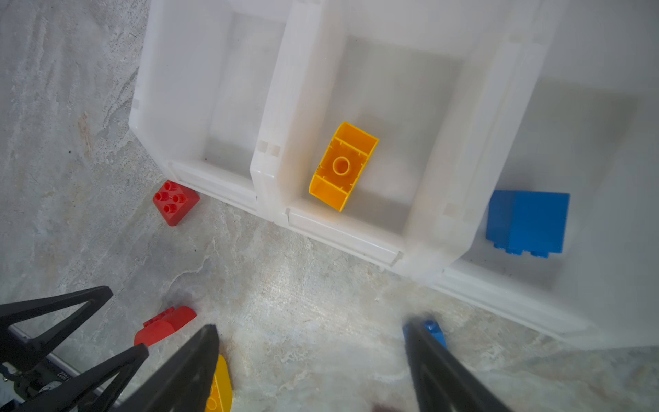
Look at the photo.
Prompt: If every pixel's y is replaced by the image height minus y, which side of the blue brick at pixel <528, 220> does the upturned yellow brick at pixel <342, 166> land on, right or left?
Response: left

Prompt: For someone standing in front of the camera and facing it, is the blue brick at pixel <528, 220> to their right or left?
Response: left

